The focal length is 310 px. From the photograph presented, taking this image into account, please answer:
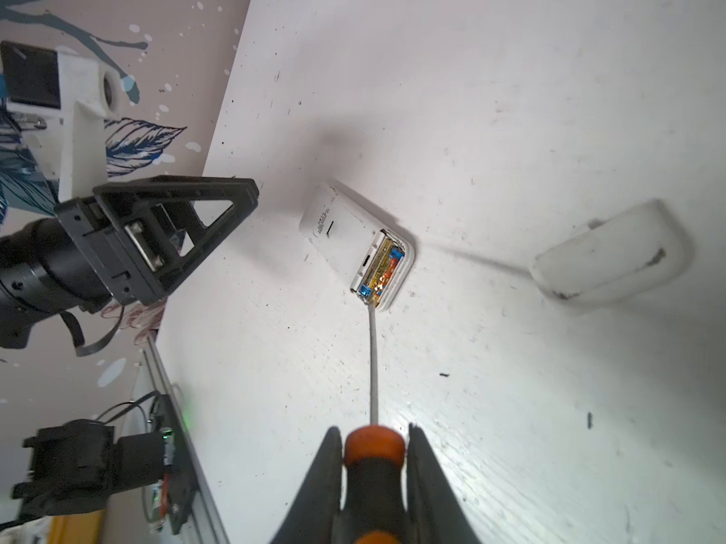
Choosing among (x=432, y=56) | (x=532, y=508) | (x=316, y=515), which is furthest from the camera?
(x=432, y=56)

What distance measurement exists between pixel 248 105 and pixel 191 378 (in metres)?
0.411

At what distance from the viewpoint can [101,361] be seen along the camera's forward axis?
655 millimetres

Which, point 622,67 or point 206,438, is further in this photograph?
point 206,438

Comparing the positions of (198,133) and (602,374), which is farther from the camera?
(198,133)

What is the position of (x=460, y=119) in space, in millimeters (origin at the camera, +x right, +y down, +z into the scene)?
(67, -97, 203)

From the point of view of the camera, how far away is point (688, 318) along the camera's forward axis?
114 mm

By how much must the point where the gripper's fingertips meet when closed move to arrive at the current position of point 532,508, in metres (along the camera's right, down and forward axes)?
(0.077, 0.055, 0.046)

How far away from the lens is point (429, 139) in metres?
0.220

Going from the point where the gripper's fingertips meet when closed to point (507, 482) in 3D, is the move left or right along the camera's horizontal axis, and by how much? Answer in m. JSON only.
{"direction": "right", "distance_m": 0.069}

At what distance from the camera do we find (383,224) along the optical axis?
22.9cm

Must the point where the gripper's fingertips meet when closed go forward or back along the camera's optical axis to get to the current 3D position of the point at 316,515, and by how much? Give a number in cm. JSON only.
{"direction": "back", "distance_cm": 3.2}

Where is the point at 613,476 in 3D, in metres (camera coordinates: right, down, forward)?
(0.104, 0.079, 0.123)

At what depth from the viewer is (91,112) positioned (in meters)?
0.198

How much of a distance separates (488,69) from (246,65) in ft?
1.624

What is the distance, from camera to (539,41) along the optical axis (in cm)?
17.4

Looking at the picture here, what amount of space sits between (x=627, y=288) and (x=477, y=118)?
0.128 metres

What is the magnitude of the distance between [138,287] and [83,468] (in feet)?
1.088

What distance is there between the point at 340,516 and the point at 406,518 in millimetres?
15

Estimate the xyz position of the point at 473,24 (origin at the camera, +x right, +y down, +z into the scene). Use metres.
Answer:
(0.078, -0.163, 0.209)

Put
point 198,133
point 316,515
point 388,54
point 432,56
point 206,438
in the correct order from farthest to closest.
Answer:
point 198,133
point 206,438
point 388,54
point 432,56
point 316,515

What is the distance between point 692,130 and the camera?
4.76 inches

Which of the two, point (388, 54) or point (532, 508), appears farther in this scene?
point (388, 54)

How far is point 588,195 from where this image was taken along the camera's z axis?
144 millimetres

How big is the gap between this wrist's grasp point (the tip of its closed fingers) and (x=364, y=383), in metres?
0.136

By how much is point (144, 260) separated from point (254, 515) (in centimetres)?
25.3

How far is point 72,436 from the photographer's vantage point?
0.382 metres
